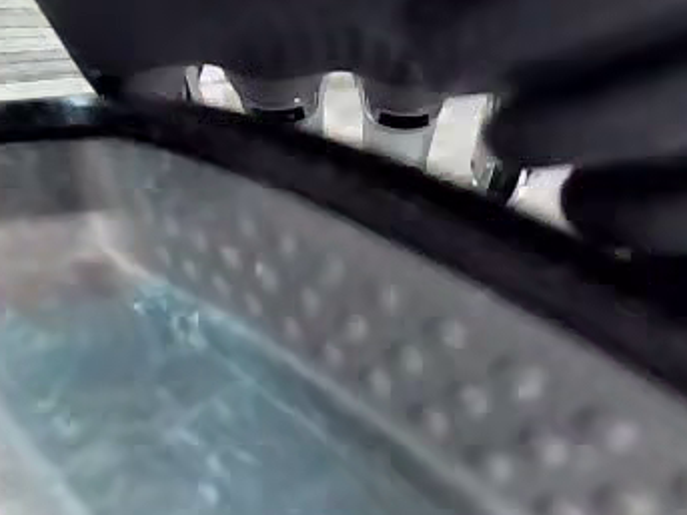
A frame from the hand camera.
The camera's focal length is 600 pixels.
Between the spot at pixel x=395, y=21 and the spot at pixel x=35, y=131, what's the distance?
(A) 77 millimeters (B) 155 millimeters
(A) 77 millimeters
Distance of the spot at pixel x=395, y=239 relative to the spot at pixel x=185, y=125?
(A) 67 millimeters (B) 35 millimeters
(B) 35 millimeters
In this picture, how far from the camera is the spot at pixel x=393, y=349?
(A) 45 millimeters (B) 84 millimeters
(B) 84 millimeters
Is it the case that the spot at pixel x=185, y=125 is closer to the camera than the spot at pixel x=35, y=131?
(A) Yes (B) No
(A) Yes
Depth of the spot at pixel x=395, y=239 from the viewer?
(A) 75 millimeters (B) 44 millimeters
(A) 75 millimeters
What is the Euclidean distance between the spot at pixel x=393, y=349 and the spot at pixel x=151, y=129?
(A) 47 millimeters (B) 74 millimeters (C) 184 millimeters (D) 116 millimeters
(A) 47 millimeters
Where along the depth axis is the spot at pixel x=151, y=129, counting from the camera?
(A) 92 millimeters (B) 60 millimeters (C) 39 millimeters
(A) 92 millimeters
From this vantage point, how far off is the spot at pixel x=109, y=241?
(A) 50 millimeters (B) 109 millimeters
(B) 109 millimeters
